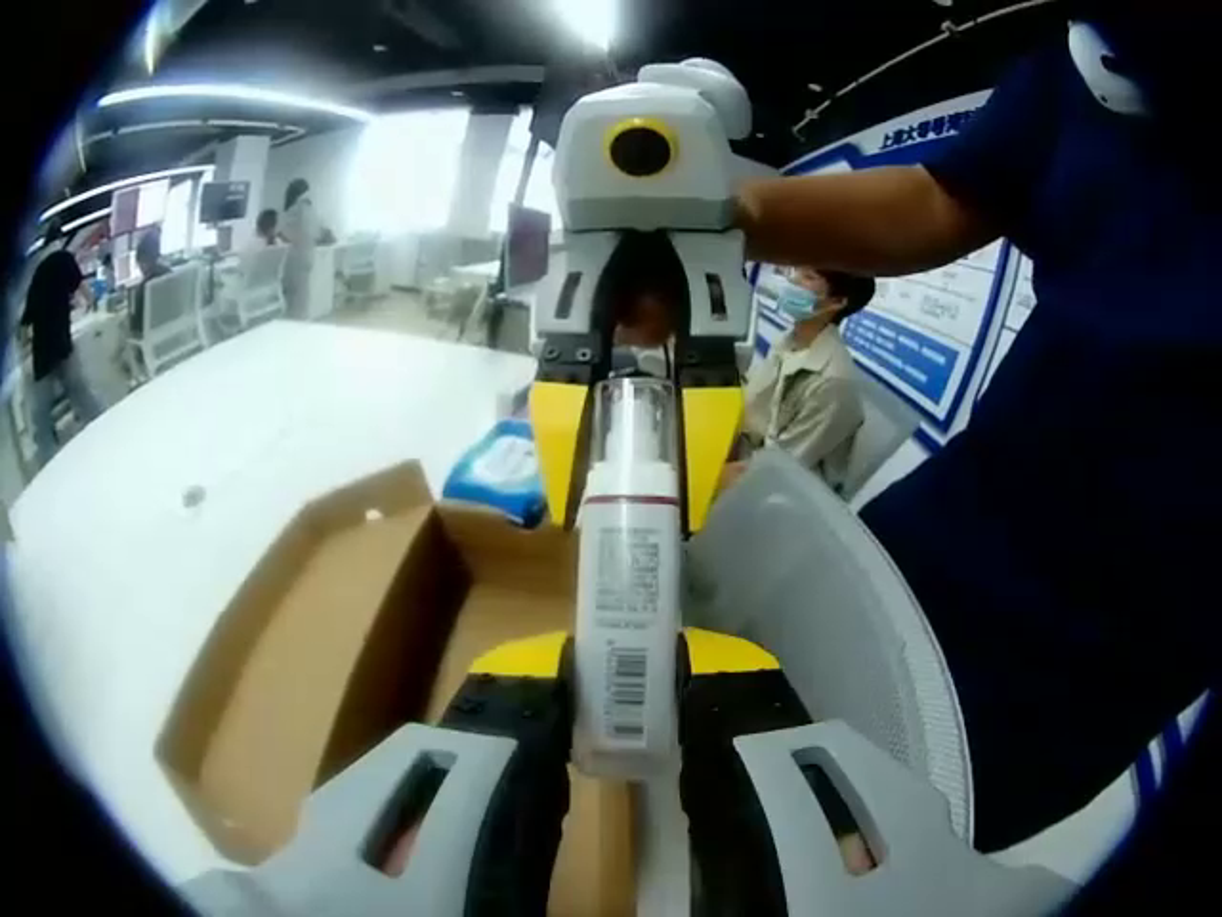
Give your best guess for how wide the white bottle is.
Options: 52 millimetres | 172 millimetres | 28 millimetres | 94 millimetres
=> 28 millimetres
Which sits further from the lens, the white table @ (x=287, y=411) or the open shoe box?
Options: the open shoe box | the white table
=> the white table
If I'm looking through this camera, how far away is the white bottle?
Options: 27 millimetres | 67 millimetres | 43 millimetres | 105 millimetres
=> 105 millimetres
